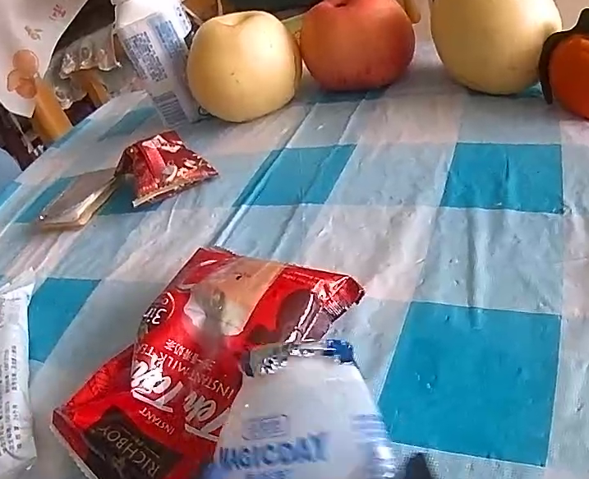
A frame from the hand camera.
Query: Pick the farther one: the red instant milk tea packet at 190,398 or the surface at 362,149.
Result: the surface at 362,149
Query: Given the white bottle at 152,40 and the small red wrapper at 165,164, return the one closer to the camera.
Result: the small red wrapper
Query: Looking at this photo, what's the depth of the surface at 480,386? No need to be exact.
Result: approx. 6 inches
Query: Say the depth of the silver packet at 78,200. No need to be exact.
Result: approx. 13 inches
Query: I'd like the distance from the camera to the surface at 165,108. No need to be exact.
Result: approx. 15 inches
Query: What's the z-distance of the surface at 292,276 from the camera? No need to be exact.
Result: approx. 7 inches
